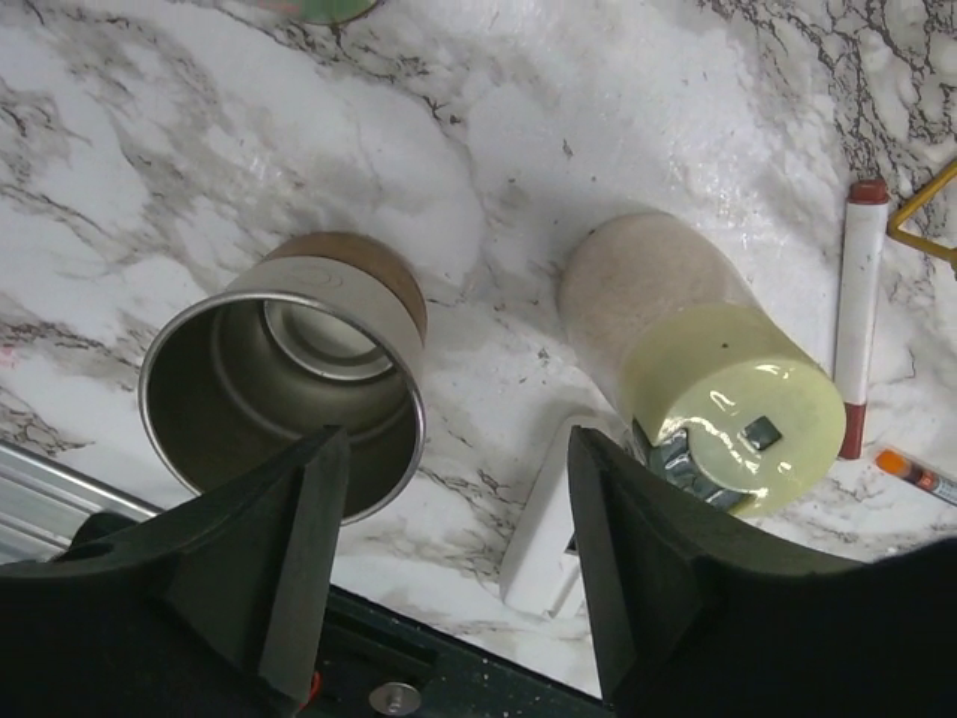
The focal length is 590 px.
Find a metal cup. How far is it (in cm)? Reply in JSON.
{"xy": [310, 344], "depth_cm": 24.3}
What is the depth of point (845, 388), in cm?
24.7
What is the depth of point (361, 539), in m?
0.292
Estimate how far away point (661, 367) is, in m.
0.144
